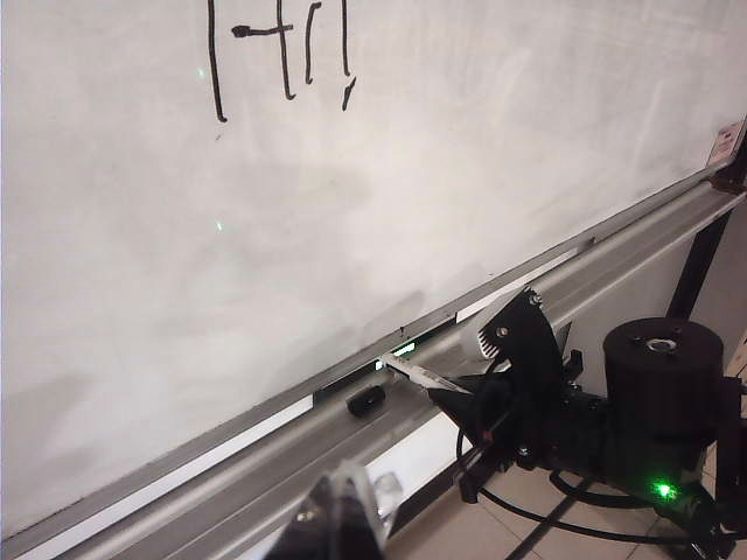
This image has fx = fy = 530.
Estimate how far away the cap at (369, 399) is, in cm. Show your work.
True span ≈ 3.8 cm
Edges: (349, 412), (385, 390)
Span in pixels = √((385 - 349)² + (412 - 390)²) = 42 px
Distance = focal length × true span / span in pixels = 530 × 3.8 / 42 = 48.0 cm
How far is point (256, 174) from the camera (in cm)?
31.7
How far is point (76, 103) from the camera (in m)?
0.238
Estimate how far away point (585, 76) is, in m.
0.508
